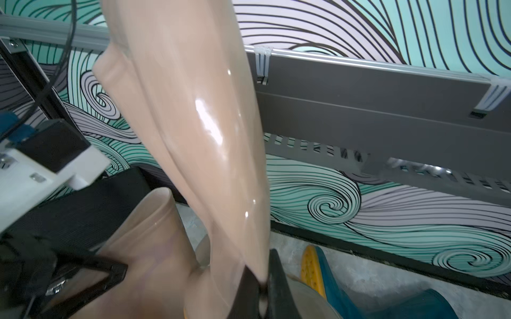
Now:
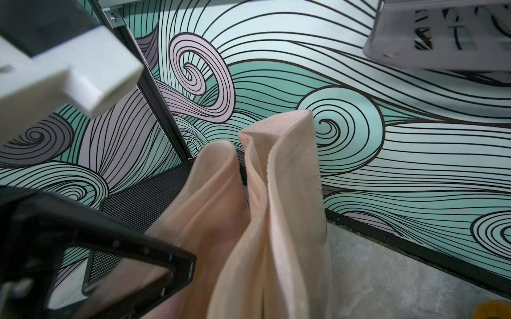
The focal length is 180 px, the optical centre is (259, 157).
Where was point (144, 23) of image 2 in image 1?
[52, 54]
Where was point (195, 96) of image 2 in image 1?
[109, 119]
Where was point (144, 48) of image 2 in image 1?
[49, 73]
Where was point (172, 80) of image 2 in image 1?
[83, 104]
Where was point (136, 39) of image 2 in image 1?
[41, 64]
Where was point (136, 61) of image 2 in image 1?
moved
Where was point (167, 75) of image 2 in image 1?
[78, 100]
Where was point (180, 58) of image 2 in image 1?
[93, 88]
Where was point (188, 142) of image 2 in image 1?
hidden
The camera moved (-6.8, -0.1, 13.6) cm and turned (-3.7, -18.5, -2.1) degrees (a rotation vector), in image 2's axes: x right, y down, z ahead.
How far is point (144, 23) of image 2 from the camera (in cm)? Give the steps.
Match in image 1: (52, 54)
Lens distortion: small, but non-square pixels can throw off triangulation
Depth by eye ≈ 35.6 cm
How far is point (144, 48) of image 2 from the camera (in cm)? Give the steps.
Match in image 1: (49, 73)
Lens distortion: small, but non-square pixels can throw off triangulation
Depth by eye ≈ 40.3 cm
